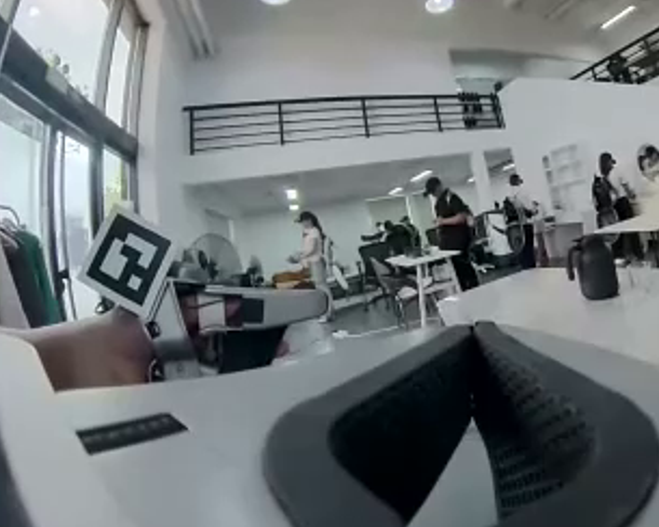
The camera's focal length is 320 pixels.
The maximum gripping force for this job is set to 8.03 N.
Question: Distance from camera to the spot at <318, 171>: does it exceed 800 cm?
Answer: Nope

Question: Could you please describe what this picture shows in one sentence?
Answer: A wide-angle view from a gripper with dark fingers shows a bright, high-ceilinged indoor workspace with white tables, large windows, a railed upper level and several people in the background.

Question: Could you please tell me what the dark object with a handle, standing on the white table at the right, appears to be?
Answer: A dark jug or pitcher

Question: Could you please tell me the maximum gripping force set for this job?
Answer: 8.03 N

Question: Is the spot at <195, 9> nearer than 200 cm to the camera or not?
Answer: Nope

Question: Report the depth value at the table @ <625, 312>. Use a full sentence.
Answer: The table @ <625, 312> appears at a camera distance of 68 cm.

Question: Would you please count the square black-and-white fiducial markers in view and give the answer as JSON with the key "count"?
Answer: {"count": 1}

